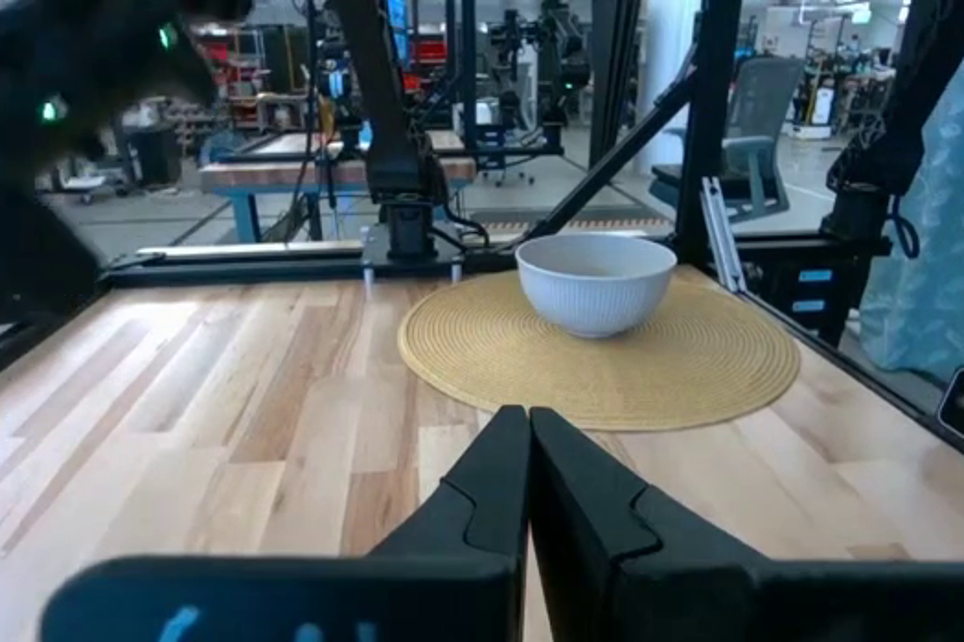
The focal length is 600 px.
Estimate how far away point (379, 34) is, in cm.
57.4
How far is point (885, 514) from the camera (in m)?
0.347
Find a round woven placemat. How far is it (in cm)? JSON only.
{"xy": [698, 376], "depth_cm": 50.7}
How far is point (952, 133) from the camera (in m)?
1.622
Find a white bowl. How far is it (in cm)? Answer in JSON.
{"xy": [596, 282], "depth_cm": 51.3}
